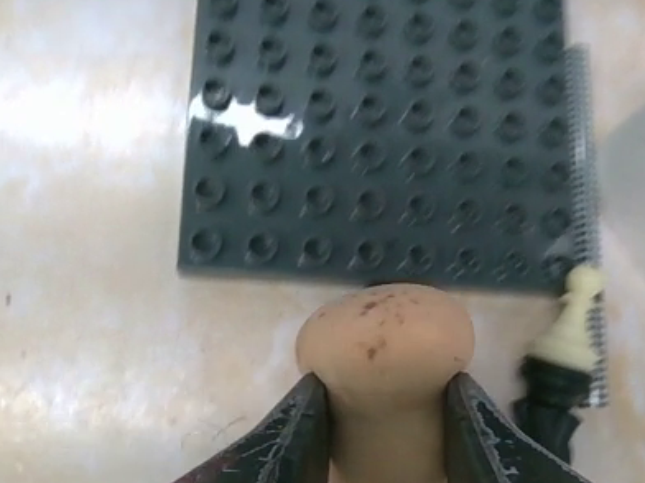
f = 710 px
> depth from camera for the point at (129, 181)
The distance between the lens and the point at (129, 181) is 228 mm.
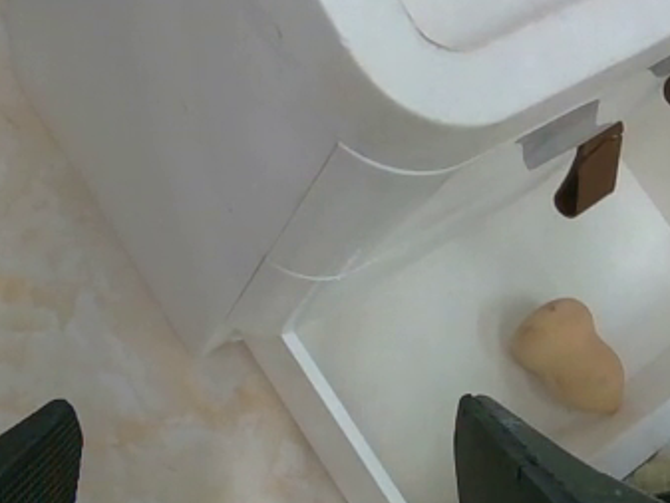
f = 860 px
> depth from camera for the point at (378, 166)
The distance between the lens and the point at (378, 166) is 179 mm.
